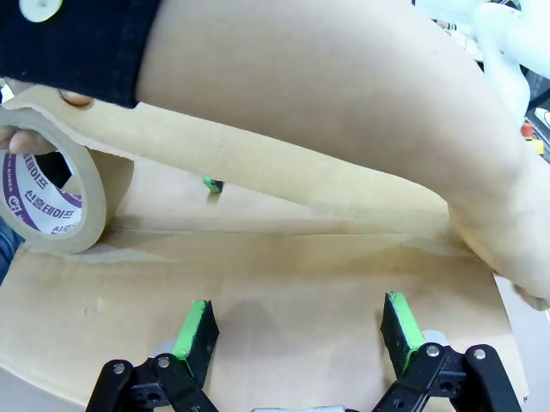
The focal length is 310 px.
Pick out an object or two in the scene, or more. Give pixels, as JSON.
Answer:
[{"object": "tape roll", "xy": [51, 207]}]

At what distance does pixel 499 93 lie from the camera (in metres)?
0.48

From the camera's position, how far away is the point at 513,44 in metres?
0.40
